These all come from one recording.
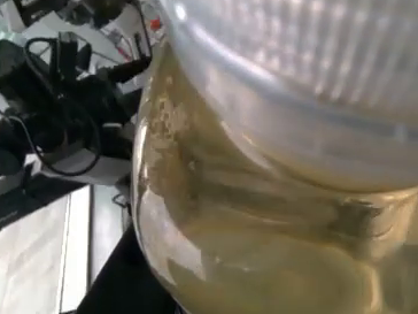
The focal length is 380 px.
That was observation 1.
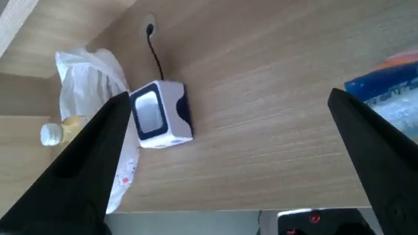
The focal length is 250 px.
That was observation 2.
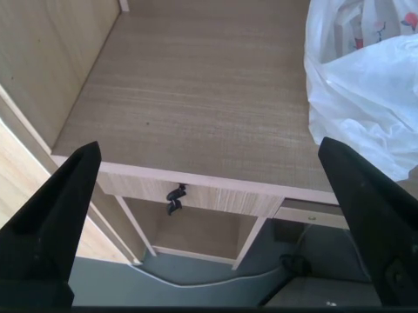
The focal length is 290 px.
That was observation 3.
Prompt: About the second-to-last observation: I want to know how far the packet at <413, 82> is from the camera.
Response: 6.7 inches

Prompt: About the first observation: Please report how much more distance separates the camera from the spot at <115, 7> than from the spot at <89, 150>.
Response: 51.0 inches

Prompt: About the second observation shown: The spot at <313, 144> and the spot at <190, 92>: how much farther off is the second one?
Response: 5.6 inches

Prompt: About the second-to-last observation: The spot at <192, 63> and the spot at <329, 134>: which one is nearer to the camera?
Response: the spot at <329, 134>

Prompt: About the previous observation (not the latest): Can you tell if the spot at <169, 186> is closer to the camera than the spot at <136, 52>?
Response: yes

